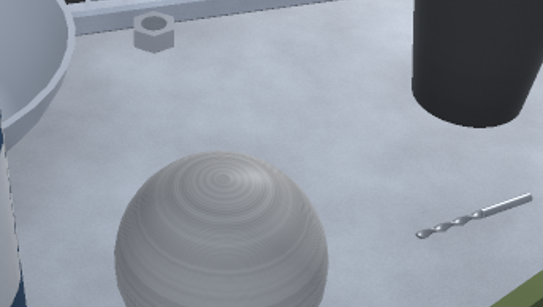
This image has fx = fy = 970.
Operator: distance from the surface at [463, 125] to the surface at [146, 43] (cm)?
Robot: 14.7 cm
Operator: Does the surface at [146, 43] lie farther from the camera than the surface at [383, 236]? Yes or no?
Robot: Yes
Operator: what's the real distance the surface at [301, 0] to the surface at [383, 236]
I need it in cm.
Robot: 16.0 cm
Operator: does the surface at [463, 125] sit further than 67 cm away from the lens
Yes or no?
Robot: No
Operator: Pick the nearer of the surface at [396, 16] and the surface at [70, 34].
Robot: The surface at [70, 34]
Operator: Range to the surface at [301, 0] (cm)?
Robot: 48.8 cm
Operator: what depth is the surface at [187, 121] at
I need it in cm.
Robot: 41.6 cm
